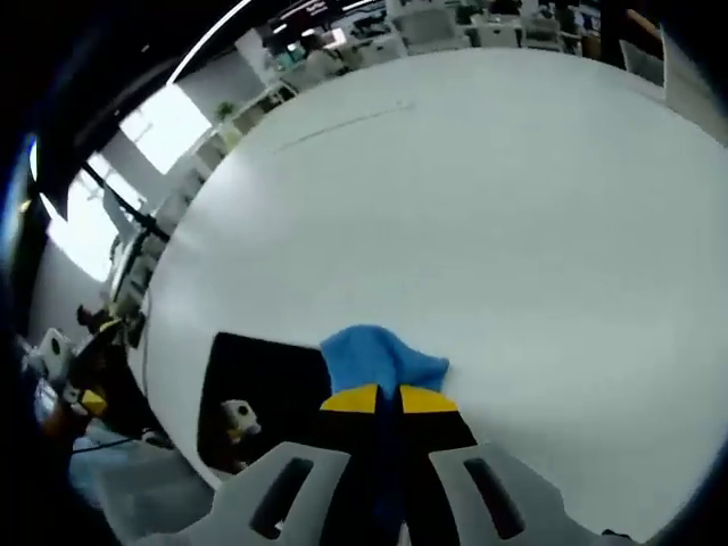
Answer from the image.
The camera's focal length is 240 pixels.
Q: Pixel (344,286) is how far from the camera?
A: 19.3 centimetres
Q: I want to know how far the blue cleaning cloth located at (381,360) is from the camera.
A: 11.2 centimetres
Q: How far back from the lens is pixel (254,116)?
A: 321.4 centimetres
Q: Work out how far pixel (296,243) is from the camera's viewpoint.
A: 24.3 centimetres
